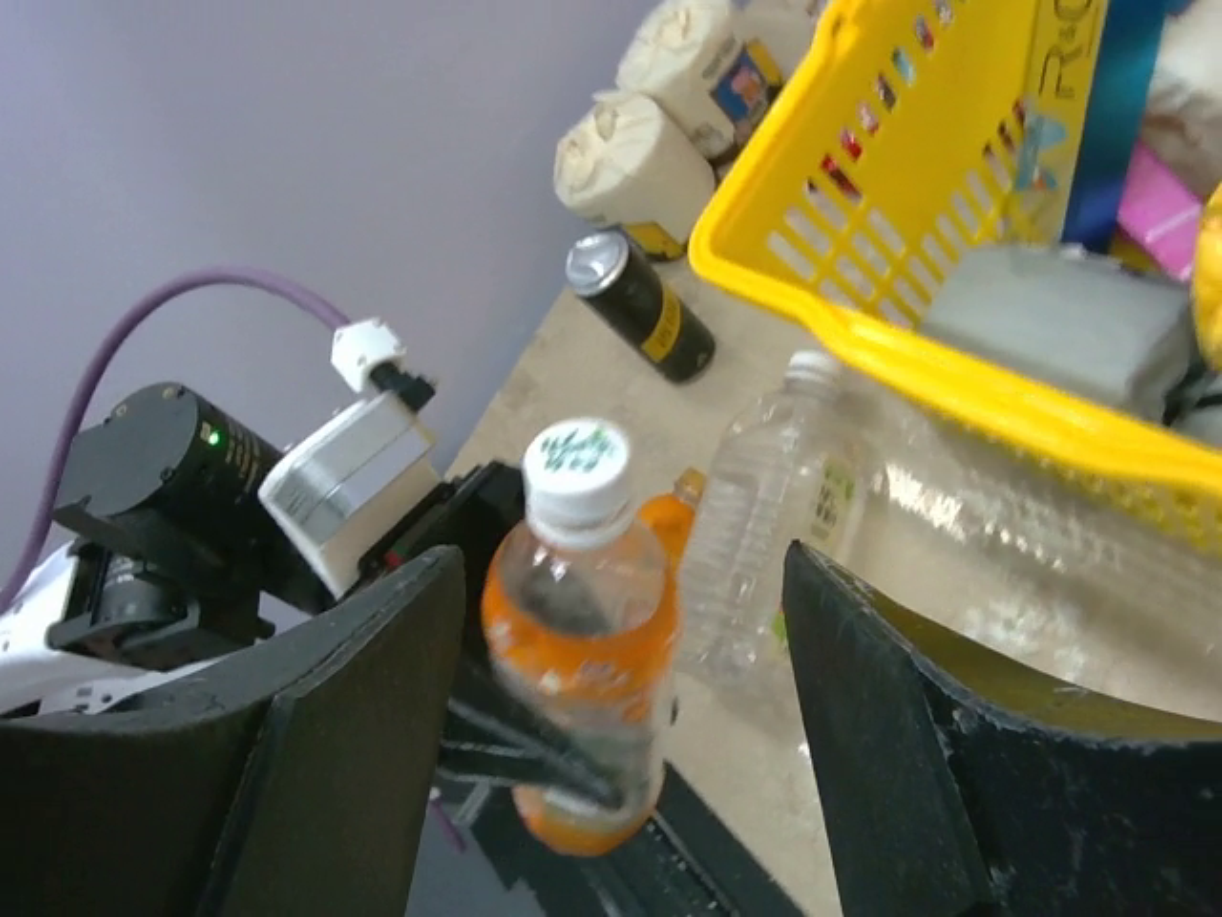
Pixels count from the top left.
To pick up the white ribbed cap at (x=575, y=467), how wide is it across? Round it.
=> roughly 3 cm
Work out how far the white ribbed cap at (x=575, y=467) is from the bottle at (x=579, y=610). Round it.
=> Around 5 cm, point to point.
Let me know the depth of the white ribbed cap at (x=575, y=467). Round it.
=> I'd estimate 21 cm.
